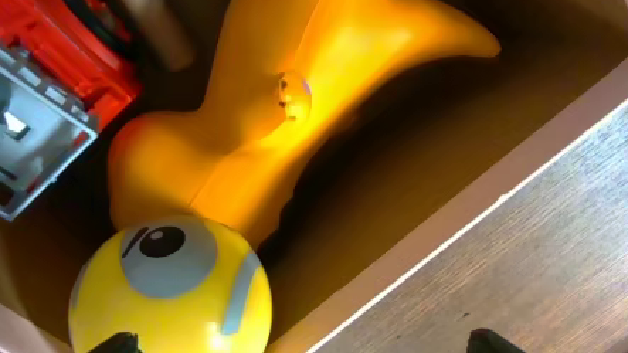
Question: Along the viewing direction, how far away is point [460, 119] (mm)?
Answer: Roughly 169 millimetres

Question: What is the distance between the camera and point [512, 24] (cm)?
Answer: Roughly 18.4 centimetres

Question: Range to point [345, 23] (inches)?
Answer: Roughly 5.6 inches

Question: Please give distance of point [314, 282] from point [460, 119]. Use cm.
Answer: Roughly 7.9 centimetres

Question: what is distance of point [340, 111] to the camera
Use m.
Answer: Roughly 0.154 metres

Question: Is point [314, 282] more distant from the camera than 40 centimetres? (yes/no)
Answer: No

